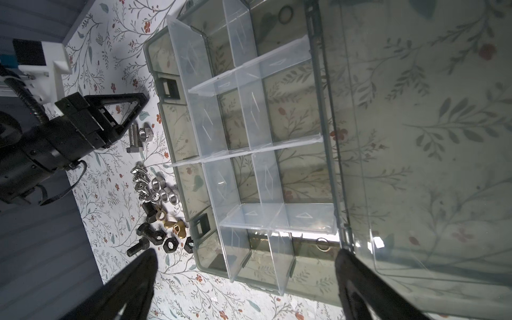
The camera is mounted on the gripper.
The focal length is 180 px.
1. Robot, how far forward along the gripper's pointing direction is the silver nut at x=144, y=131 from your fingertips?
about 24.5 centimeters
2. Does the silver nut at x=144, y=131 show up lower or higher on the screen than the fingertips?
higher
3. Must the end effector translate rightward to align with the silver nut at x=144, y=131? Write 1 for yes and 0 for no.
0
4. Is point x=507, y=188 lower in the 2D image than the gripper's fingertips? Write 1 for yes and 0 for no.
0
